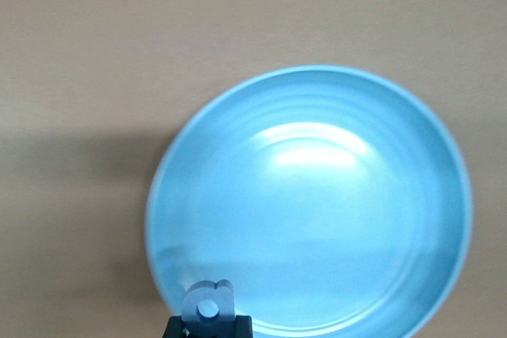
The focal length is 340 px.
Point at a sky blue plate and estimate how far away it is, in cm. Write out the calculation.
Location: (318, 216)
Edges: (171, 146), (456, 278)
Span in the image = √((456 − 171)² + (278 − 146)²) = 314 px
Physical span ≈ 19.3 cm
Depth = focal length × physical span ÷ span in the image = 340 × 19.3 ÷ 314 = 20.9 cm
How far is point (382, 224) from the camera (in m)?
0.225
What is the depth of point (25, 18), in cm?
20.3
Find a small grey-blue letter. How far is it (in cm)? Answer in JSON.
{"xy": [209, 316], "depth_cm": 14.9}
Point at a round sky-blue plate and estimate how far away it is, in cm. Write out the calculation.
Location: (344, 216)
Edges: (171, 146), (456, 278)
Span in the image = √((456 − 171)² + (278 − 146)²) = 314 px
Physical span ≈ 19.3 cm
Depth = focal length × physical span ÷ span in the image = 340 × 19.3 ÷ 314 = 20.9 cm
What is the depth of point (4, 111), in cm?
21.4
